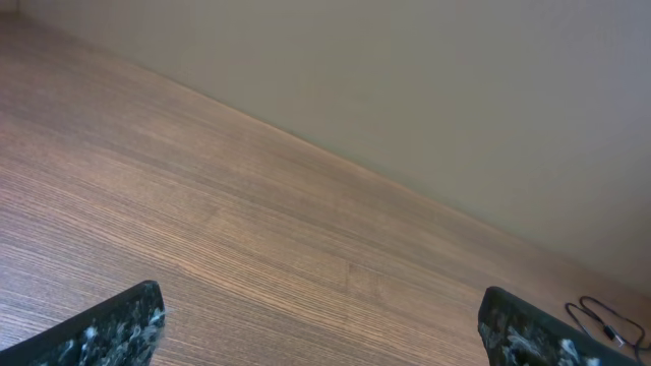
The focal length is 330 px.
the spot at pixel (71, 31) camera distance (meters):
0.577
the spot at pixel (203, 227) or the spot at pixel (301, 341) farther away:
spot at pixel (203, 227)
nearest to cam (the spot at pixel (33, 163)|the spot at pixel (444, 226)):
spot at pixel (33, 163)
camera depth of the spot at pixel (374, 220) (meters):
0.506
3D distance between the spot at pixel (203, 227) and the spot at pixel (239, 256) (meters):
0.050
the spot at pixel (239, 256) z distance from camera (meters):
0.331
